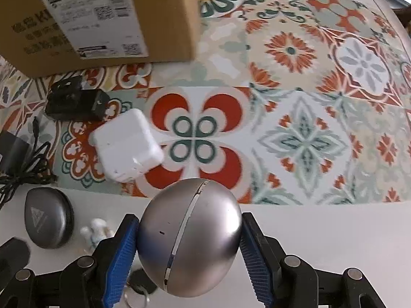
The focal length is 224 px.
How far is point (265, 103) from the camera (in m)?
0.177
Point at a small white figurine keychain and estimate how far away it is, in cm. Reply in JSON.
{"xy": [98, 230], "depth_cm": 15.6}
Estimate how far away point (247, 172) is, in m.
0.164
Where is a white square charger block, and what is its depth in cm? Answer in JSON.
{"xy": [126, 148], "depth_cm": 15.3}
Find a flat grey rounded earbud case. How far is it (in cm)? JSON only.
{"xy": [49, 221], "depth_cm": 15.2}
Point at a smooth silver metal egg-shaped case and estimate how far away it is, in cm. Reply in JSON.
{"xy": [189, 238], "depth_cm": 9.5}
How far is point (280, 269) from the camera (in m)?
0.069
